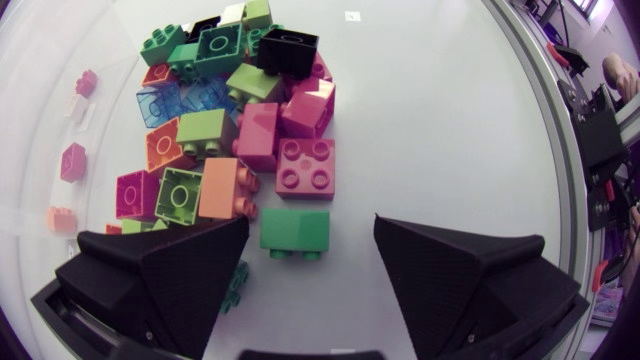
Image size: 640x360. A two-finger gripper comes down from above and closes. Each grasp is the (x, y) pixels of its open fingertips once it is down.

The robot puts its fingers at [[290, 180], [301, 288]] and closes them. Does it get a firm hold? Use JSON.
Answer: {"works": true}

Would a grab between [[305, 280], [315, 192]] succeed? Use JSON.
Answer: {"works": true}

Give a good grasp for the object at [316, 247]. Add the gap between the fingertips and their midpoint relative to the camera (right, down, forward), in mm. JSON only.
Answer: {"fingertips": [[291, 197], [302, 272]], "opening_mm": 43, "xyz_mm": [-8, 40, 121]}

